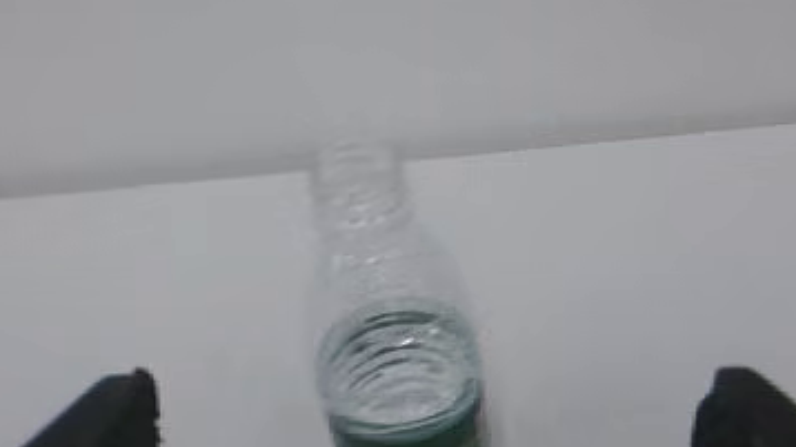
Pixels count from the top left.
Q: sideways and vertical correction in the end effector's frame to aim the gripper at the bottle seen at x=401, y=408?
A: 0.001 m left and 0.149 m down
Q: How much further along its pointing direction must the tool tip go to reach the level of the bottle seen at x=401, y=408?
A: Roughly 0.203 m
